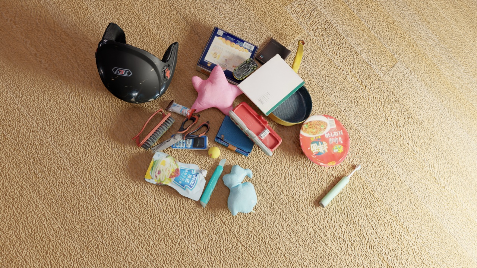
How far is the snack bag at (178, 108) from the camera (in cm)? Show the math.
Edge pixels: (168, 104), (192, 114)
True span across the view ≈ 8.9 cm
Span in the image = √((192 - 168)² + (114 - 104)²) = 26 px
Focal length ≈ 340 px
Depth = focal length × true span / span in the image = 340 × 8.9 / 26 = 116.4 cm
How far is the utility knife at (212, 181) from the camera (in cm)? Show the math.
Edge pixels: (224, 159), (201, 205)
True span across the view ≈ 17.4 cm
Span in the image = √((224 - 201)² + (205 - 159)²) = 51 px
Depth = focal length × true span / span in the image = 340 × 17.4 / 51 = 116.0 cm
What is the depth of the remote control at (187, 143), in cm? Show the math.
Edge pixels: (171, 145), (207, 145)
True span across the view ≈ 12.2 cm
Span in the image = 207 - 171 = 36 px
Depth = focal length × true span / span in the image = 340 × 12.2 / 36 = 115.2 cm
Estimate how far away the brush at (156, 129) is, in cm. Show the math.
Edge pixels: (169, 113), (138, 147)
True span across the view ≈ 15.0 cm
Span in the image = √((169 - 138)² + (147 - 113)²) = 46 px
Depth = focal length × true span / span in the image = 340 × 15.0 / 46 = 110.9 cm
